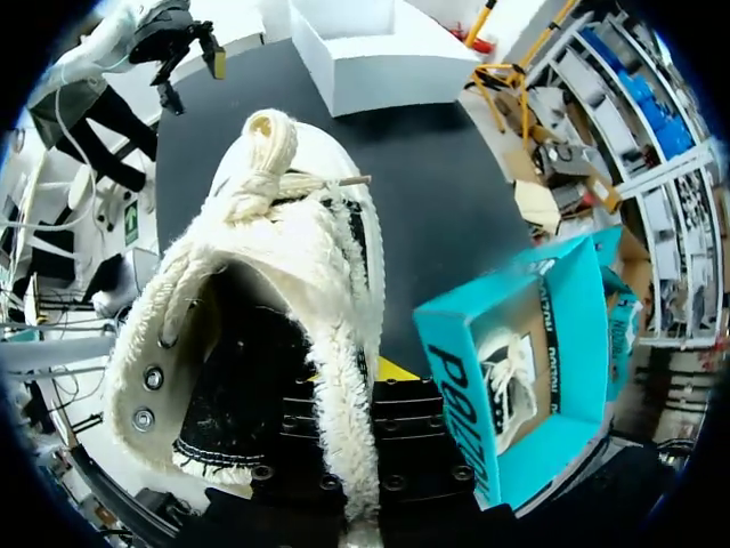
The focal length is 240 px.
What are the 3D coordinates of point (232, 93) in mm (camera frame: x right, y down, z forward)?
(-299, -396, 365)

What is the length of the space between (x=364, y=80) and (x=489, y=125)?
1.596 metres

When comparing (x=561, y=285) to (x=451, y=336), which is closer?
(x=451, y=336)

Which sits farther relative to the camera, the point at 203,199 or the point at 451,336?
the point at 203,199

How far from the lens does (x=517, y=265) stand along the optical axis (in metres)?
0.320

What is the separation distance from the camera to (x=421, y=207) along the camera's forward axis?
0.382 m

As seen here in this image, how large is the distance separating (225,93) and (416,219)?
512 millimetres

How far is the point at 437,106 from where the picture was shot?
0.421 metres

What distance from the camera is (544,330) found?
1.253 ft

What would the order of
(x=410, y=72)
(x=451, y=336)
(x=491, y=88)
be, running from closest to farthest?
(x=451, y=336) < (x=410, y=72) < (x=491, y=88)

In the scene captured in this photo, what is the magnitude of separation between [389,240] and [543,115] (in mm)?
2249

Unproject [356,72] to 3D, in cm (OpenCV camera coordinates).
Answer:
(-1.6, -31.2, 28.6)

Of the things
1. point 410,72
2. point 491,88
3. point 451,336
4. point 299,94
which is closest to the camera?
point 451,336

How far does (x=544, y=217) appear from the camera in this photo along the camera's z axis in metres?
1.049

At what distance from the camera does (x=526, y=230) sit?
411 mm

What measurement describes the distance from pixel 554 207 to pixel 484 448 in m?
1.383

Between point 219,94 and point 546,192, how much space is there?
1626 millimetres

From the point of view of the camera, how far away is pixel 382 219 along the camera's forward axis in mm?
367

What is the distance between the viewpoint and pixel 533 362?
1.222 feet

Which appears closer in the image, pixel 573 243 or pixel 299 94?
pixel 573 243

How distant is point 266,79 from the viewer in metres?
0.379

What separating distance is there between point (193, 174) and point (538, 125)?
238.3 centimetres

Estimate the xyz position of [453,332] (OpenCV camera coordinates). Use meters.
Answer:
(0.091, 0.065, 0.236)
